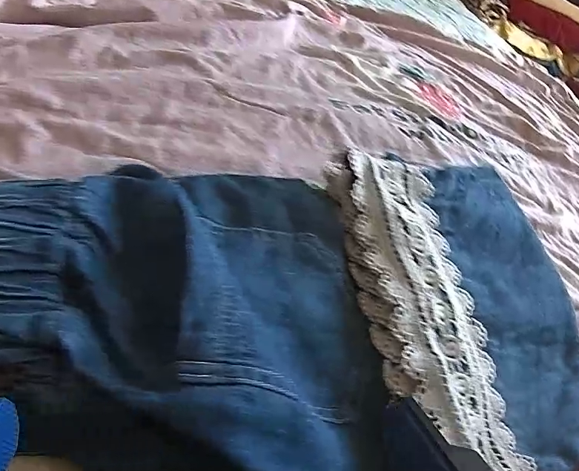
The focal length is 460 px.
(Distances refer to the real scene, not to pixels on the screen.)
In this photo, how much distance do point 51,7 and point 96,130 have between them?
0.766 feet

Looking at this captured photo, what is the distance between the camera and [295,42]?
493 mm

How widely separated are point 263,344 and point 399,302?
8.4 centimetres

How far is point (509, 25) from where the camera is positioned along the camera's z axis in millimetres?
1578

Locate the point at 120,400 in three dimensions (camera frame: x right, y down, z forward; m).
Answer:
(-0.053, 0.053, 0.132)

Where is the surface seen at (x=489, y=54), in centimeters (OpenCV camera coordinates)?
(39.4, -34.4, 76.5)

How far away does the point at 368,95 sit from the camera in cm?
43.4

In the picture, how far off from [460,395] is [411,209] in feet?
0.359

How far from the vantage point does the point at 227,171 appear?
0.942 feet

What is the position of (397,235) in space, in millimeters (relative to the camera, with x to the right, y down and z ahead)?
(59, -1, 242)

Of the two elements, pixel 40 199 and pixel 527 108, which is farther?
pixel 527 108

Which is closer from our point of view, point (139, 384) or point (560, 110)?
point (139, 384)

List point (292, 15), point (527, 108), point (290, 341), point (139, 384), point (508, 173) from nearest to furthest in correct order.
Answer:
point (139, 384)
point (290, 341)
point (508, 173)
point (292, 15)
point (527, 108)

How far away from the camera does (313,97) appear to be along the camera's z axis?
399mm

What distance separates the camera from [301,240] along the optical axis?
0.236m

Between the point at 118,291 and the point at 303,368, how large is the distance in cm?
8.7

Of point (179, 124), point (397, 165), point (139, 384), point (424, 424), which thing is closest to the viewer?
point (424, 424)

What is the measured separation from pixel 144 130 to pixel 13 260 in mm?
179

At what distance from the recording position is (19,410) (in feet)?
0.430

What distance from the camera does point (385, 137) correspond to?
1.245ft

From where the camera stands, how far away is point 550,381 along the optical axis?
23.9 cm

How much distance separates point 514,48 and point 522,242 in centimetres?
173.3

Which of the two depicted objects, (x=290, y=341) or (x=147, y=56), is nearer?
(x=290, y=341)
